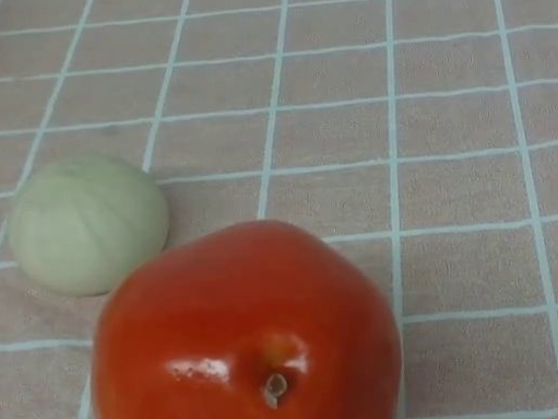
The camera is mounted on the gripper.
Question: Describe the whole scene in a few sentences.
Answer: A large, shiny red tomato-like fruit sits in the foreground, cut off by the bottom edge of the photo. Behind it to the left is a smaller, round, pale green object. Both rest on a pinkish-brown surface with a grid of light lines.

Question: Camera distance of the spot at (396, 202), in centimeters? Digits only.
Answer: 35.4

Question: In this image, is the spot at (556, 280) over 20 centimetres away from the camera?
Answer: yes

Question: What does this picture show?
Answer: It shows a red tomato-like fruit and a pale green rounded object on a pinkish-brown checked surface.

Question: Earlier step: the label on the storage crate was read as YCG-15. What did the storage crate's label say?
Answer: YCG-15

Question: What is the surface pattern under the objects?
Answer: A grid of light lines

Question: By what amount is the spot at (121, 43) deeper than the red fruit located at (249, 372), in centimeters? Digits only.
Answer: 24.2

